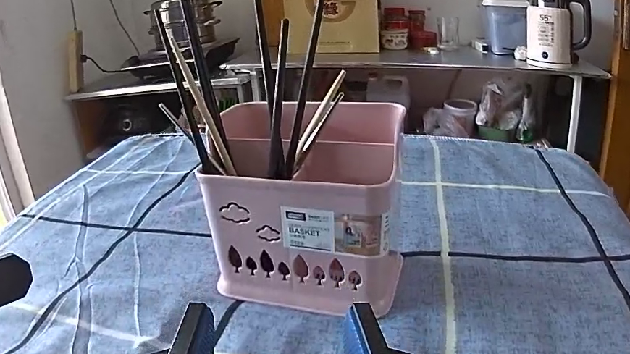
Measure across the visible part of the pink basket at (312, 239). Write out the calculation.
Physical span: about 14.2 cm
Edge pixels: (205, 206), (396, 209)
Span in pixels = sqrt((396 - 205)^2 + (209 - 206)^2) = 191 px
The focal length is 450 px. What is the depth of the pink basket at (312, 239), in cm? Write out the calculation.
Depth = focal length * physical span / span in pixels = 450 * 14.2 / 191 = 33.5 cm
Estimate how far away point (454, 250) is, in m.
0.38
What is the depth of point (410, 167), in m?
0.56
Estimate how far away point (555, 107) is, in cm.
134.5
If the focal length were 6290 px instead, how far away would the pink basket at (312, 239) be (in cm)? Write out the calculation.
Depth = focal length * physical span / span in pixels = 6290 * 14.2 / 191 = 467.6 cm
